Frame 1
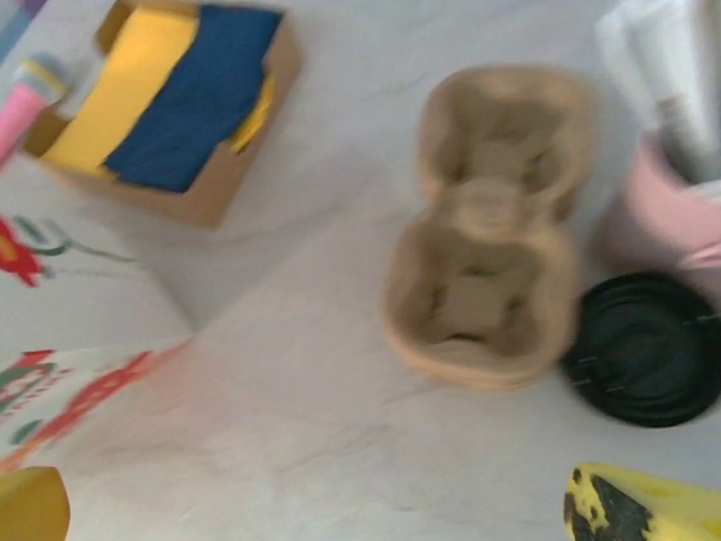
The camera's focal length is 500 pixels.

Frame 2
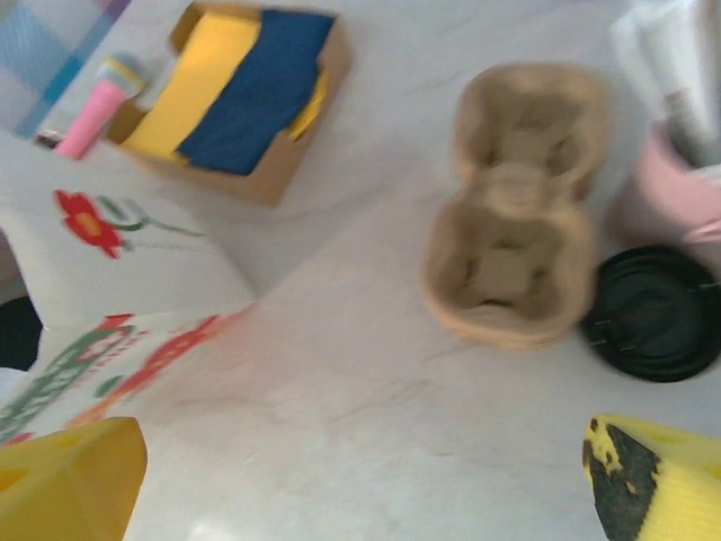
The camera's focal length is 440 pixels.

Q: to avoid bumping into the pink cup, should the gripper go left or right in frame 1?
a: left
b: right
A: a
